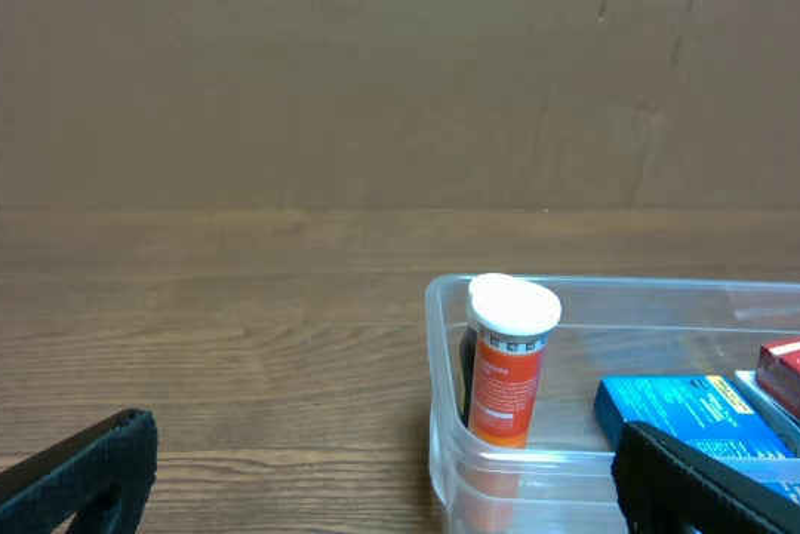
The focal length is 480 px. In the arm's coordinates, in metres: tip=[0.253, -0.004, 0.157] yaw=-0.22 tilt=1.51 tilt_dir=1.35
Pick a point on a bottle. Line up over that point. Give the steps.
Bottle: pixel (507, 389)
Where the gripper would land: below the picture
Gap right in the picture ≈ 0.050 m
Gap up in the picture ≈ 0.073 m
Picture right, in the arm's axes = (cos(yaw), sin(yaw)) = (cos(-0.22), sin(-0.22)) = (0.976, -0.218)
Picture up, in the arm's axes = (-sin(yaw), cos(yaw)) = (0.218, 0.976)
Move = gap right · picture right + gap up · picture up = 0.050 · (0.976, -0.218) + 0.073 · (0.218, 0.976) = (0.065, 0.060) m
Target = tip + move = (0.253, -0.004) + (0.065, 0.060) = (0.318, 0.056) m
Distance to move = √(0.065² + 0.060²) = 0.088 m
Lined up before moving (within 0.02 m)? 0.088 ≥ 0.02, so no
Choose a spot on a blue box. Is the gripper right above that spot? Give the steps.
Blue box: pixel (692, 416)
Where the gripper would land: below the picture
Gap right in the picture ≈ 0.186 m
Gap up in the picture ≈ 0.136 m
Picture right, in the arm's axes = (cos(yaw), sin(yaw)) = (cos(-0.22), sin(-0.22)) = (0.976, -0.218)
Picture up, in the arm's axes = (-sin(yaw), cos(yaw)) = (0.218, 0.976)
Move = gap right · picture right + gap up · picture up = 0.186 · (0.976, -0.218) + 0.136 · (0.218, 0.976) = (0.211, 0.092) m
Target = tip + move = (0.253, -0.004) + (0.211, 0.092) = (0.464, 0.088) m
Distance to move = √(0.211² + 0.092²) = 0.230 m
Lined up (within 0.02 m)? 0.230 ≥ 0.02, so no
